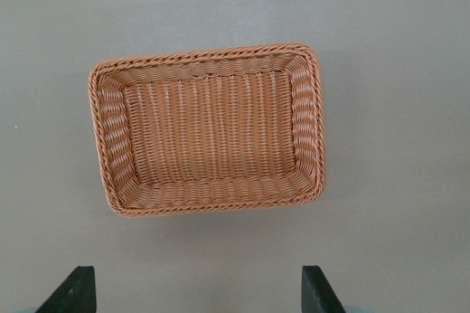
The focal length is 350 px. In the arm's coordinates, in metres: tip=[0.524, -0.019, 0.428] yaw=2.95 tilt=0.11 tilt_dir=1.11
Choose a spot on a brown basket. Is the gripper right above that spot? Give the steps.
Brown basket: at (211, 128)
Going straight down, the gripper lands at: (222, 128)
Gap right in the image ~ -0.018 m
Gap up in the image ~ 0.000 m
Image right, in the arm's axes = (cos(yaw), sin(yaw)) = (cos(2.95), sin(2.95)) = (-0.982, 0.190)
Image up, in the arm's axes = (-sin(yaw), cos(yaw)) = (-0.190, -0.982)
Move = gap right * image right + gap up * image up = -0.018 * (-0.982, 0.190) + 0.000 * (-0.190, -0.982) = (0.018, -0.003) m
Goal = tip + move = (0.524, -0.019) + (0.018, -0.003) = (0.542, -0.022) m
Distance to move = sqrt(0.018**2 + (-0.003)**2) = 0.018 m
Lined up (within 0.02 m)? 0.018 < 0.02, so yes
